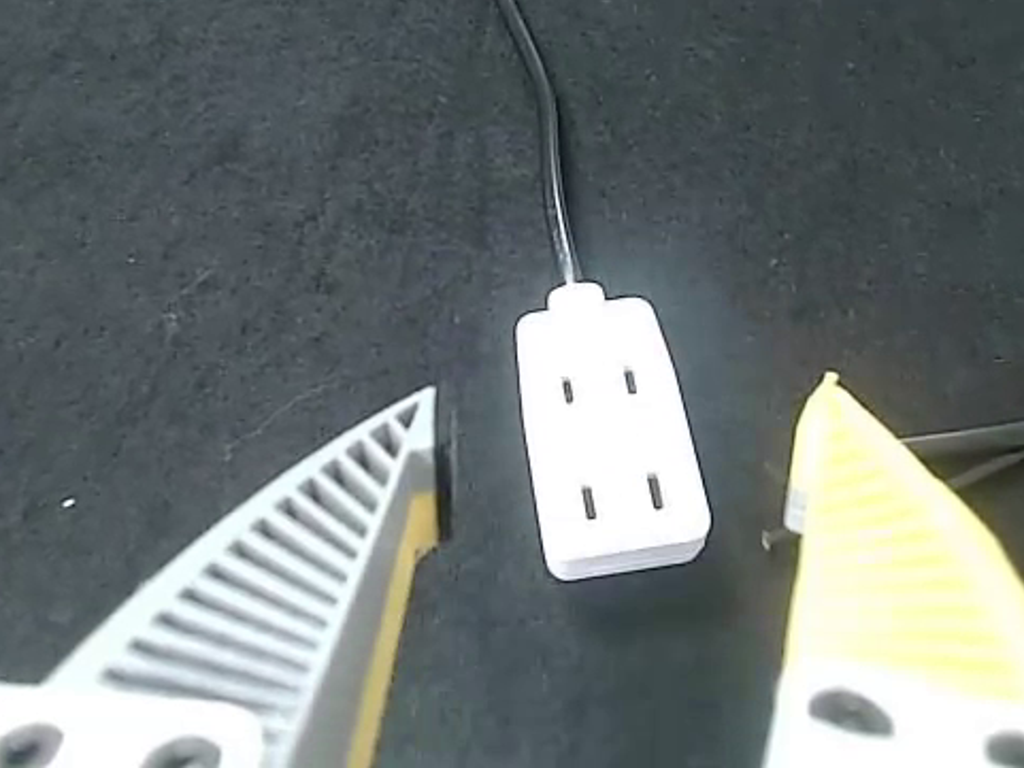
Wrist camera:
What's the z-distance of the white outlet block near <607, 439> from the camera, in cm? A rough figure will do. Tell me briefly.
Measured from the camera, the white outlet block near <607, 439> is 17 cm away.
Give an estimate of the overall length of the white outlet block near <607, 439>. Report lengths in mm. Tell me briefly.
Physically, the white outlet block near <607, 439> is about 55 mm in length.
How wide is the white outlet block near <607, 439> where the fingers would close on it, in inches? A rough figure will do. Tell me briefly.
The physical width of the white outlet block near <607, 439> comes out to 1 in.
